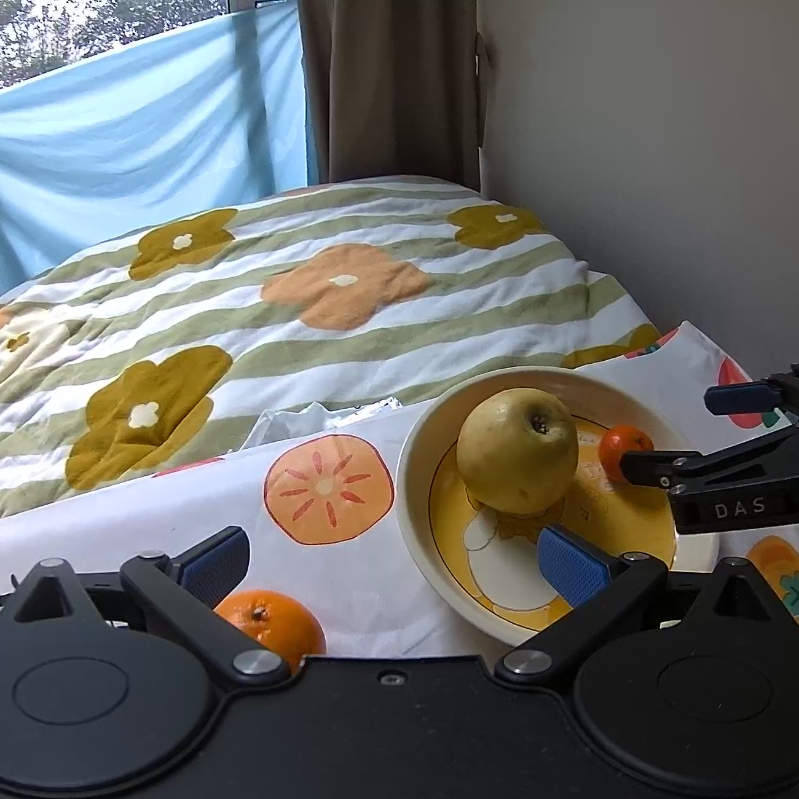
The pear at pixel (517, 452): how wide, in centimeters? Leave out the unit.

7.0

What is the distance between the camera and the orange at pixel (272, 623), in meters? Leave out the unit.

0.186

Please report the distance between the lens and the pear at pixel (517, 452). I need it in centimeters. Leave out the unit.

23.2

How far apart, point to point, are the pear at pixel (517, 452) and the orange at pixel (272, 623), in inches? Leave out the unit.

5.8

